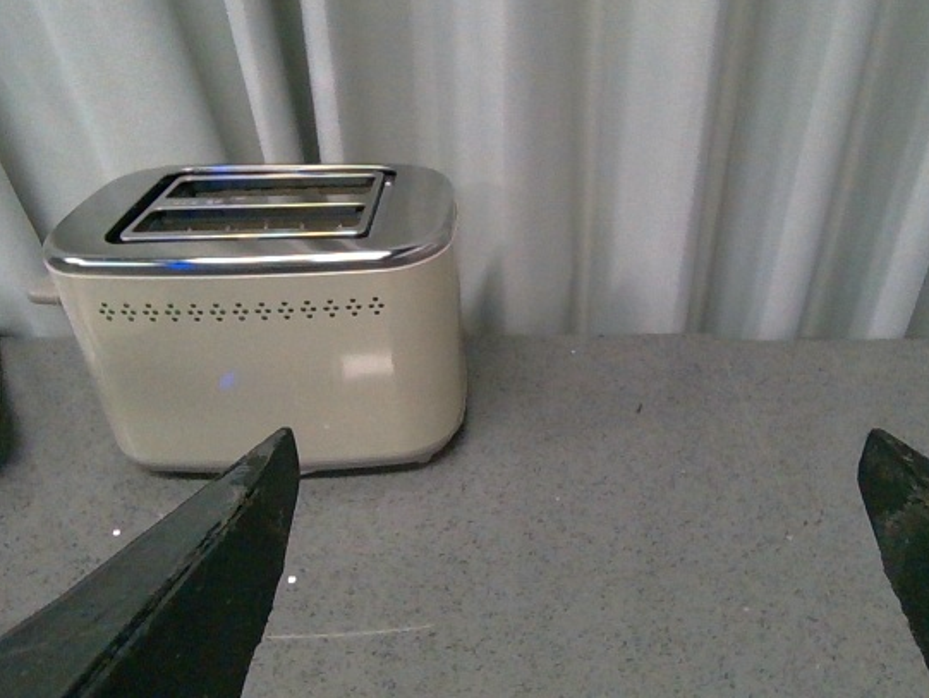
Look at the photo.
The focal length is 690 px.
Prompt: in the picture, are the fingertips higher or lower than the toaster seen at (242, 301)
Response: The fingertips are lower in the picture.

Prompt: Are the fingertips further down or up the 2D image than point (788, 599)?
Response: The fingertips are further up in the 2D image.

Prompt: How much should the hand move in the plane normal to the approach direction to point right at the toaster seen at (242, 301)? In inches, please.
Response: Move 6.5 in left and 5.3 in down.

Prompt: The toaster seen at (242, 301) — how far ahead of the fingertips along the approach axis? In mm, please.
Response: Estimated 268 mm.

